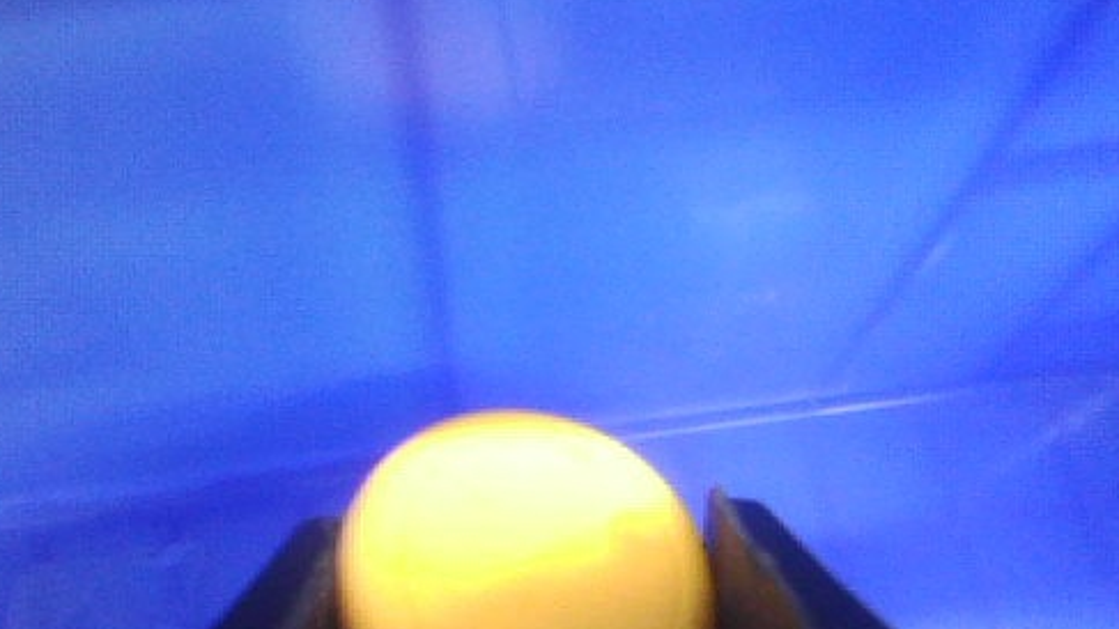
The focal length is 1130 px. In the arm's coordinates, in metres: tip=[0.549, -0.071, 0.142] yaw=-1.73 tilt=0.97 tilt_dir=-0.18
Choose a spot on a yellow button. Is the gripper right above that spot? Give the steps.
Yellow button: pixel (525, 577)
Where the gripper would land: (539, 598)
Gap right in the picture ≈ -0.002 m
Gap up in the picture ≈ -0.001 m
Picture right, in the arm's axes = (cos(yaw), sin(yaw)) = (cos(-1.73), sin(-1.73)) = (-0.159, -0.987)
Picture up, in the arm's axes = (-sin(yaw), cos(yaw)) = (0.987, -0.159)
Move = gap right × picture right + gap up × picture up = -0.002 × (-0.159, -0.987) + (-0.001) × (0.987, -0.159) = (-0.001, 0.002) m
New position = tip + move = (0.549, -0.071) + (-0.001, 0.002) = (0.548, -0.069) m
Distance to move = √((-0.001)² + 0.002²) = 0.002 m
Lined up (within 0.02 m)? 0.002 < 0.02, so yes
